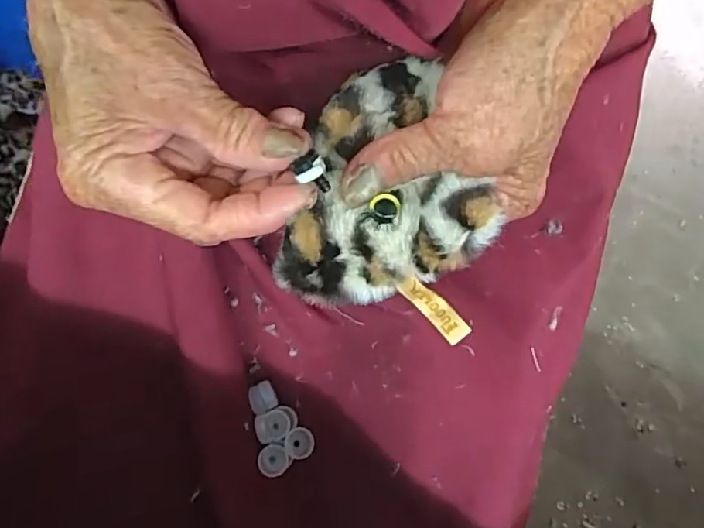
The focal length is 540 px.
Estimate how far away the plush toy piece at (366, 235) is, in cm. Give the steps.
Opposite edges: (384, 63), (384, 300)
True size ~ 9.9 cm
Size in the image = 300 - 63 = 237 px
Distance from the camera = focal length * true size / size in the image = 540 * 9.9 / 237 = 22.6 cm
